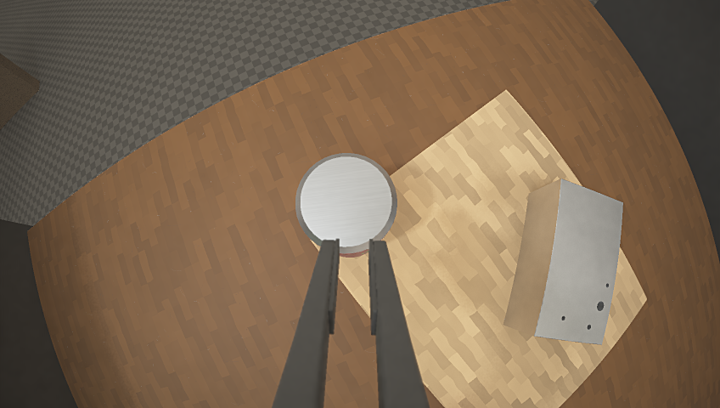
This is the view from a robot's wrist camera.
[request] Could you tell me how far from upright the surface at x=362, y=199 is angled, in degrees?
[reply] 90 degrees.
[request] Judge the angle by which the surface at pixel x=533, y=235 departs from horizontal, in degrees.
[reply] 90 degrees.
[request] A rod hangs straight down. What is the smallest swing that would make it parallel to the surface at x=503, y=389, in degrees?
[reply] 90 degrees.
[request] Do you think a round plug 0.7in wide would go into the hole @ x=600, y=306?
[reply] No.
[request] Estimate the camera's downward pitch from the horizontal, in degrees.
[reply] 79 degrees.
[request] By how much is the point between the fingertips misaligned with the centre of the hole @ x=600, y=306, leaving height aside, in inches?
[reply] 9.5in.
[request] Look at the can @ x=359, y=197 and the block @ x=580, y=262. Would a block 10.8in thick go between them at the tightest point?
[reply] No.
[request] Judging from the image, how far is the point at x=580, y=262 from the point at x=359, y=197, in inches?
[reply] 8.6in.
